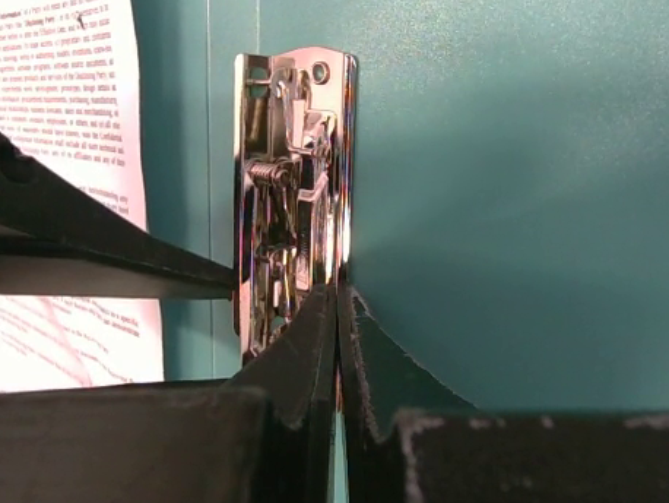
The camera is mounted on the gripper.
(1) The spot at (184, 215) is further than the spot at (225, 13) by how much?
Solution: 2.7 centimetres.
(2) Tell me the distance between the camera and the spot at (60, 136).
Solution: 22.0 centimetres.
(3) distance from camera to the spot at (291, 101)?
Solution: 14.1 centimetres.
